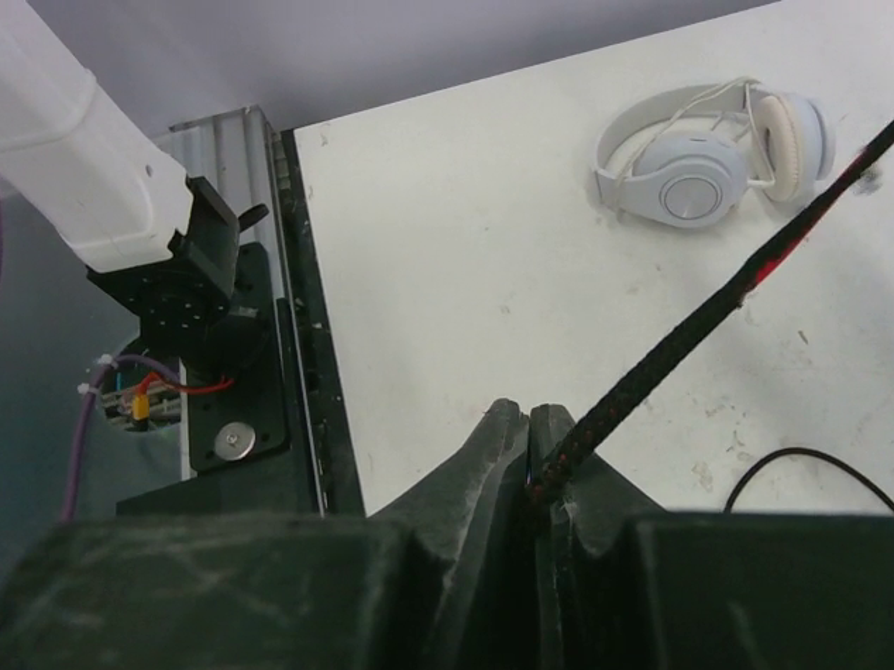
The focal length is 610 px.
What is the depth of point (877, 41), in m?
0.64
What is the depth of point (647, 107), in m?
0.58
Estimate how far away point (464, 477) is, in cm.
9.3
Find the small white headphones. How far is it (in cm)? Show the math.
Pixel: (691, 177)
Edges: (595, 178), (829, 126)
Size in pixels = √((829 - 595)² + (178 - 126)²) = 240 px
Actual size ≈ 19.1 cm
Depth = focal length · actual size / size in pixels = 610 · 19.1 / 240 = 48.5 cm
